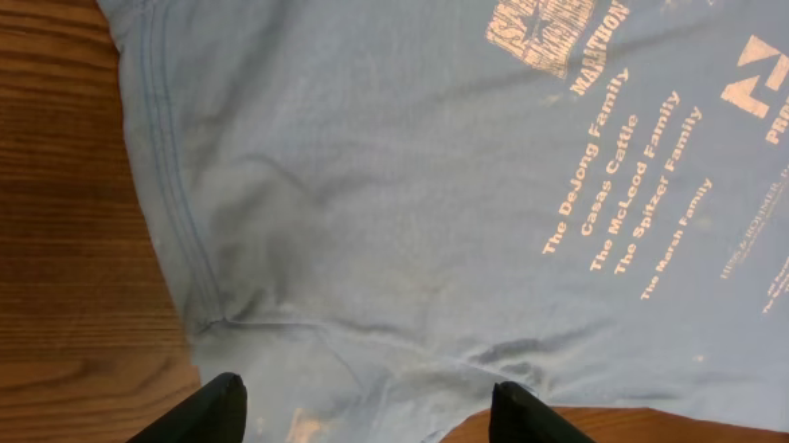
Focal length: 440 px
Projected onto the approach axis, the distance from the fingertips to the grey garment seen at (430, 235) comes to 14.9 centimeters.
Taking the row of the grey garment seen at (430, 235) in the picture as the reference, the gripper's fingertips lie below it.
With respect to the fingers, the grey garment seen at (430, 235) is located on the right.
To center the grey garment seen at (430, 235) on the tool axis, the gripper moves 3.3 centimeters right and 3.1 centimeters down.
